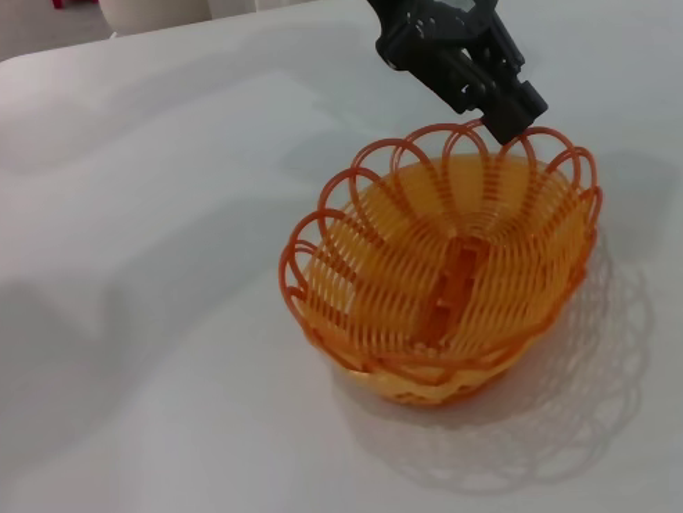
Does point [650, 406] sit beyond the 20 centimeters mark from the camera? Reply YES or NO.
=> YES
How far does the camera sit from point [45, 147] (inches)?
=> 23.8
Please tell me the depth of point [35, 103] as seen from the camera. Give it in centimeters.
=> 67.2
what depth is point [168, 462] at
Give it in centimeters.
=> 35.5
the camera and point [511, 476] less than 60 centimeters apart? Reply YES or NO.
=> YES
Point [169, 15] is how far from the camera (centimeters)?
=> 188.7
